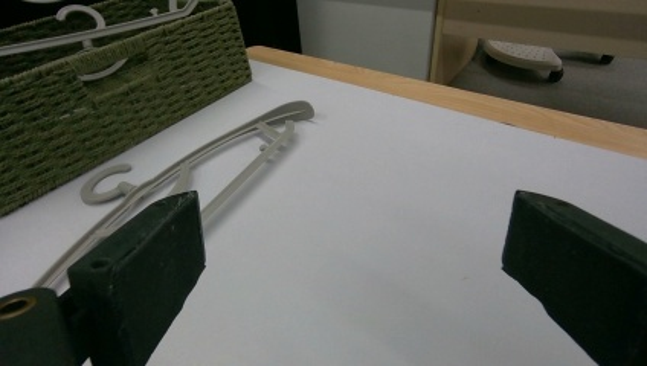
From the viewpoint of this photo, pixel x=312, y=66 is 0.595 meters away.
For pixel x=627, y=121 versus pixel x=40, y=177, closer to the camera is pixel x=40, y=177.
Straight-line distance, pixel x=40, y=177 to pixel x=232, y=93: 0.266 meters.
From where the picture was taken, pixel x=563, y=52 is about 1.788 meters away.
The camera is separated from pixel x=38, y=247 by 0.316 meters.
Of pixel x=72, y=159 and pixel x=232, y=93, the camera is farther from pixel x=232, y=93.
